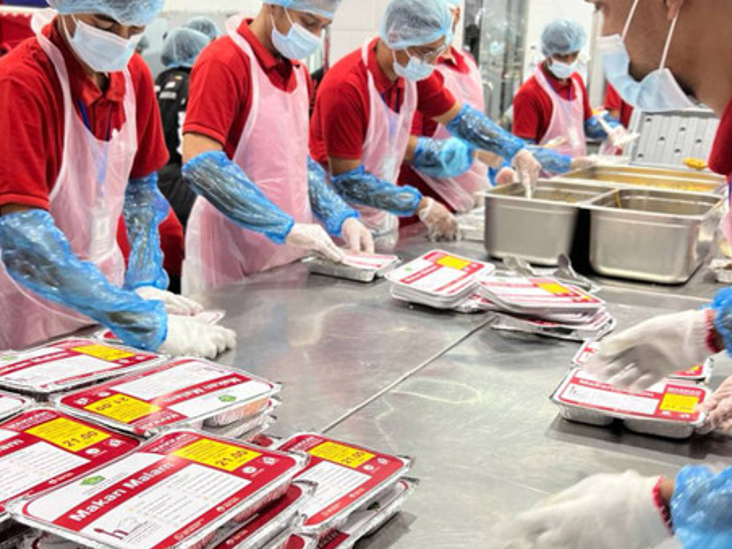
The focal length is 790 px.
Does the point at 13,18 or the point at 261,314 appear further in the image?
the point at 13,18

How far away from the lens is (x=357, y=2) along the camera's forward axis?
14.6ft

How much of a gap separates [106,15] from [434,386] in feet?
3.74

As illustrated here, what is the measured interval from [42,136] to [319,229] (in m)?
0.89

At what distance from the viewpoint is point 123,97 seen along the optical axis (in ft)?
6.75

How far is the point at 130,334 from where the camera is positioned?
1.68 metres

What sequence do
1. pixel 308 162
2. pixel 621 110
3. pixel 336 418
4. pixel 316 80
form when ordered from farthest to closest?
pixel 621 110 > pixel 316 80 > pixel 308 162 > pixel 336 418

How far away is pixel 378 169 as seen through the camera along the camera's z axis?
3247mm

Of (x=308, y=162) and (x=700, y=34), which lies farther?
(x=308, y=162)

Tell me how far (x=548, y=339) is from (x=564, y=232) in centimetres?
64

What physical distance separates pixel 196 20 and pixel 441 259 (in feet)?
12.7

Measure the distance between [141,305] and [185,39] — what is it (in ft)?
11.4

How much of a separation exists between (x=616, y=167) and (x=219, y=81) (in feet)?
5.74

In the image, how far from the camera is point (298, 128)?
2745 millimetres

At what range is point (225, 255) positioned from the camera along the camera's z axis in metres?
2.80

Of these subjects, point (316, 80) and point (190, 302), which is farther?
point (316, 80)

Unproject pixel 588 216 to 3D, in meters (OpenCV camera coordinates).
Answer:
(0.71, -0.19, 2.52)

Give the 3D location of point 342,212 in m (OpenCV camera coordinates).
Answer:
(-0.08, -0.21, 2.75)

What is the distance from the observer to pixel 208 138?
2423 mm

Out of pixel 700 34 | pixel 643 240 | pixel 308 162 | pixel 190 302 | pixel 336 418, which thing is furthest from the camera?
pixel 308 162

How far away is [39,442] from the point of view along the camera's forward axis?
105cm

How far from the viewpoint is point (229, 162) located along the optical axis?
2389 millimetres

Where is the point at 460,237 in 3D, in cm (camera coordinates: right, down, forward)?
(36, -14, 300)
